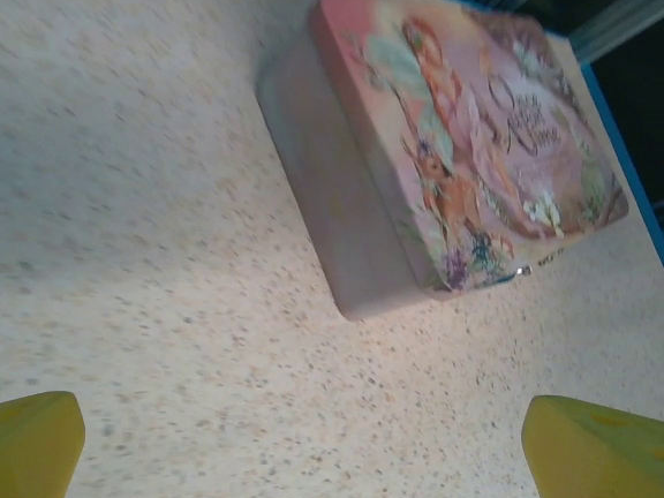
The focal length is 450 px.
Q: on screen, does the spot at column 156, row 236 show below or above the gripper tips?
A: above
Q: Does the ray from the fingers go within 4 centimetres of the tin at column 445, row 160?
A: no
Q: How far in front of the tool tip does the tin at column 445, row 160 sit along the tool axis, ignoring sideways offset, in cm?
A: 17.4 centimetres
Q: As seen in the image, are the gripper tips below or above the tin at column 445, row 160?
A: below
